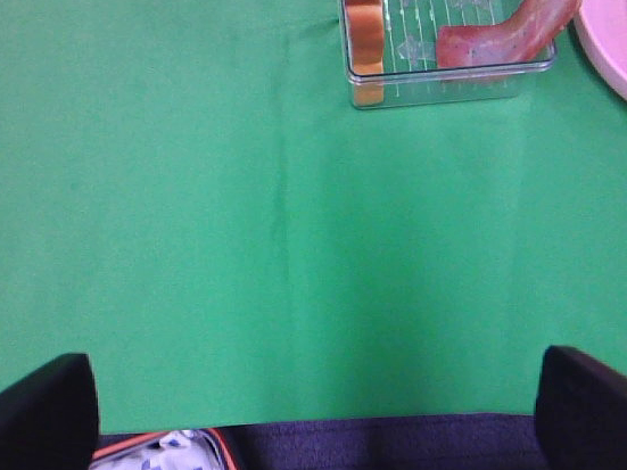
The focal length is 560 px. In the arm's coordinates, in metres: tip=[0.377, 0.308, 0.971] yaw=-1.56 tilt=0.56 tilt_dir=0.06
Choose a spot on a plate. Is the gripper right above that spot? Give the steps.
Plate: pixel (607, 15)
Spot straight below the gripper: (317, 365)
Offset right in the picture ≈ 0.205 m
Offset up in the picture ≈ 0.248 m
Picture right, in the arm's axes = (cos(yaw), sin(yaw)) = (cos(-1.56), sin(-1.56)) = (0.011, -1.000)
Picture up, in the arm's axes = (-sin(yaw), cos(yaw)) = (1.000, 0.011)
Move = offset right × picture right + offset up × picture up = 0.205 × (0.011, -1.000) + 0.248 × (1.000, 0.011) = (0.250, -0.202) m
Goal = tip + move = (0.377, 0.308) + (0.250, -0.202) = (0.627, 0.106) m
Distance to move = √(0.250² + (-0.202)²) = 0.321 m
Lined up (within 0.02 m)? 0.321 ≥ 0.02, so no
